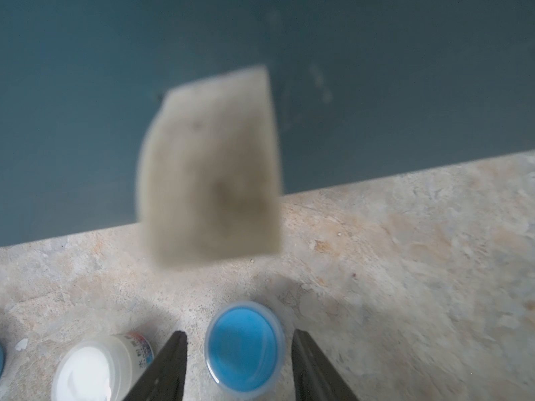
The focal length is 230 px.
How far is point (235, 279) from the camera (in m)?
0.134
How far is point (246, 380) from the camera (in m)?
0.086
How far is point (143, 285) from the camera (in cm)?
14.5
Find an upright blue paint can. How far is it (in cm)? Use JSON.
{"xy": [244, 351], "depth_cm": 8.9}
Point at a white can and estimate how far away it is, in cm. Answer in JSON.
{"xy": [91, 372], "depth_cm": 10.1}
